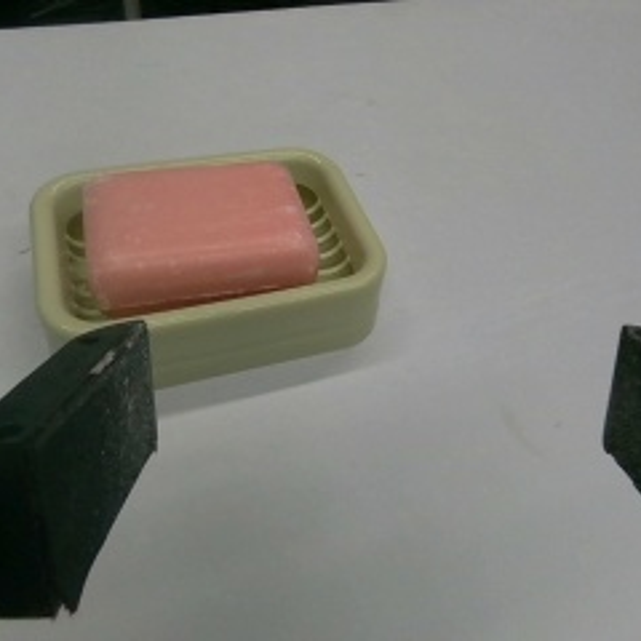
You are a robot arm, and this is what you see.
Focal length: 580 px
Prompt: Determine whether the soap at pixel 198,236 is narrower than 3 cm. (Y/N)
Response: N.

Prompt: Work out how far the soap at pixel 198,236 is from the camera's viewpoint. [centimeters] No need to be exact.
Response: 19

Prompt: What is the depth value of the dish at pixel 198,332? [centimeters] No need to be exact.
Response: 19

